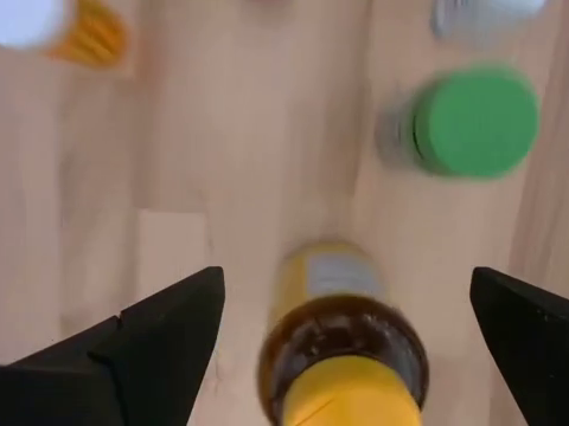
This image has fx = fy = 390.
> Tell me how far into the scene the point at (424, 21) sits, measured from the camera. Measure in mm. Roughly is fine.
221 millimeters
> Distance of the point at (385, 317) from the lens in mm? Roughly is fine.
143 millimeters
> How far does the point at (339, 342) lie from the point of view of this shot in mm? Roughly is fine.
132 millimeters
